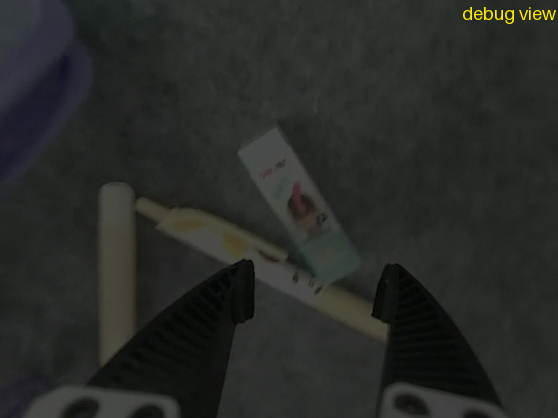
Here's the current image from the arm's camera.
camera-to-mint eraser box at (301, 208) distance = 0.138 metres.
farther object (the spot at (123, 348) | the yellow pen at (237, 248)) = The yellow pen at (237, 248).
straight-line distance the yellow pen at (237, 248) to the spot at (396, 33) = 0.095 metres.
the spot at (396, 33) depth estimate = 0.135 metres.
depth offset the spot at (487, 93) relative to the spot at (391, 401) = 0.069 metres.
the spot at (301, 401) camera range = 0.182 metres.
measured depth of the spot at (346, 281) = 0.163 metres.
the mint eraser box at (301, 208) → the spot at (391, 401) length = 0.076 metres.
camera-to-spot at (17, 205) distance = 0.148 metres.
